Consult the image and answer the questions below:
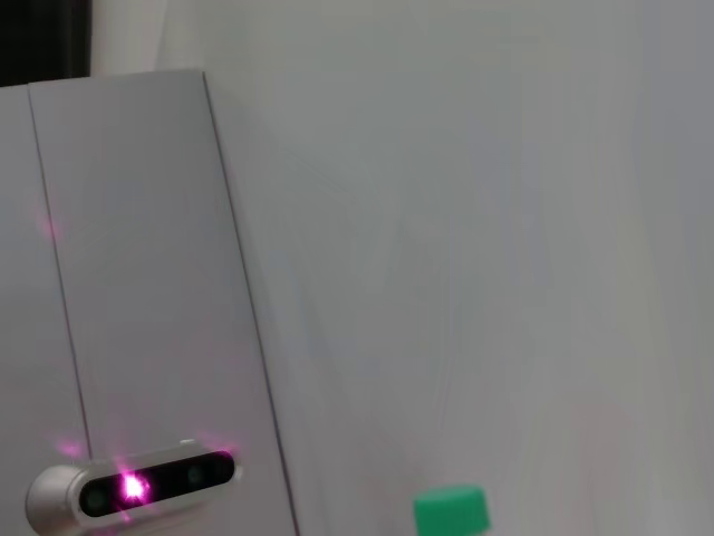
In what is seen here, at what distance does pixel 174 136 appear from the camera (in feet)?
3.699

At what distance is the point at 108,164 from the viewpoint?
42.35 inches

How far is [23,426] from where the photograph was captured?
3.180 feet

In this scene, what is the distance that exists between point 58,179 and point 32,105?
119 millimetres

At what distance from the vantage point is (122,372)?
3.399 feet

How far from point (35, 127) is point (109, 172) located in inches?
4.82

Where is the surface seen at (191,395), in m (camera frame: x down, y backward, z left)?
(0.199, -1.072, 0.274)

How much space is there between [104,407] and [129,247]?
0.247 m

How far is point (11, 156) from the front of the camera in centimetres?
101.8

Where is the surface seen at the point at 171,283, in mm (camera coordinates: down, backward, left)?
(22, -1086, 310)

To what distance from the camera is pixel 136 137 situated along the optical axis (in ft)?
3.610

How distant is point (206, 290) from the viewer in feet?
3.631

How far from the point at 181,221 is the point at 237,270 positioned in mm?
120

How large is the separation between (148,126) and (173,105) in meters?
0.058

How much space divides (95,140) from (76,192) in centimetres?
9.0

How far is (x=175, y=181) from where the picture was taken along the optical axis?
1.115 meters

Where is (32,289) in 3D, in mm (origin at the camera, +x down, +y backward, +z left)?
(30, -1002, 487)

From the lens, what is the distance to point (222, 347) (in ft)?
3.617
